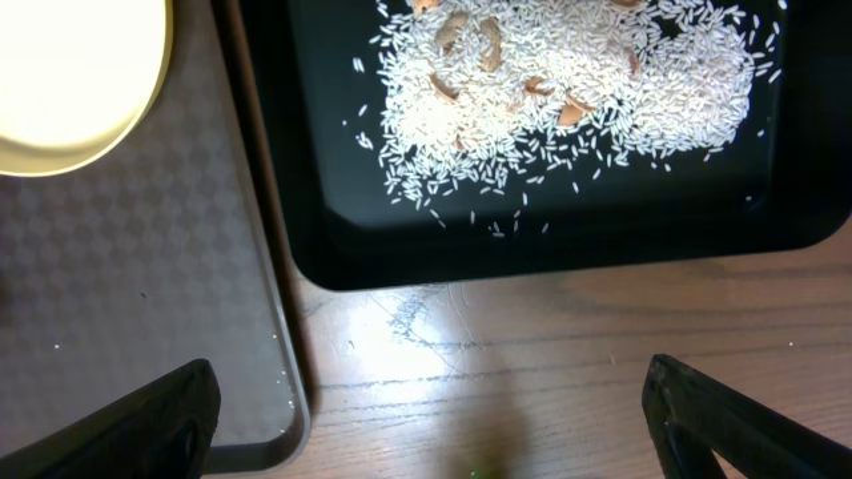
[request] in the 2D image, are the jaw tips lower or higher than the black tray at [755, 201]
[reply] lower
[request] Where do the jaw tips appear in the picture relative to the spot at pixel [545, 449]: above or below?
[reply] above
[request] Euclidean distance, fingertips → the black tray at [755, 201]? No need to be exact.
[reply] 241 mm
